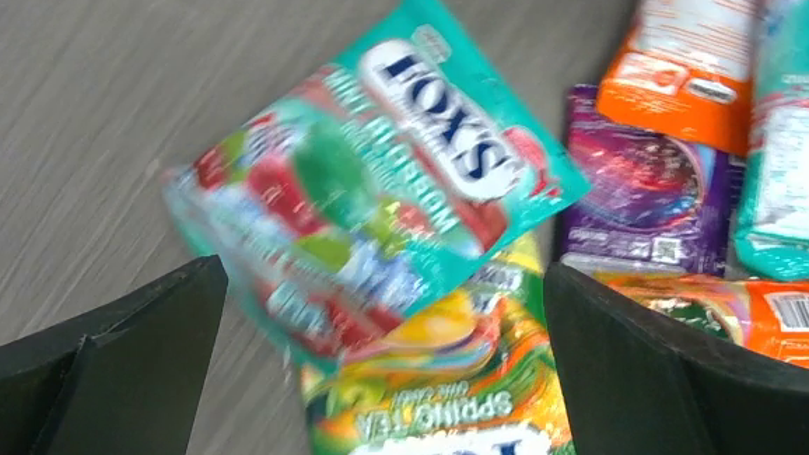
Which lateral side of the green-yellow packet at pixel (431, 445), as seen in the photo, are the fingertips on?
left

Image-space vertical direction of the green-yellow packet at pixel (431, 445) relative to the teal packet at pixel (375, 171): up or down?
down

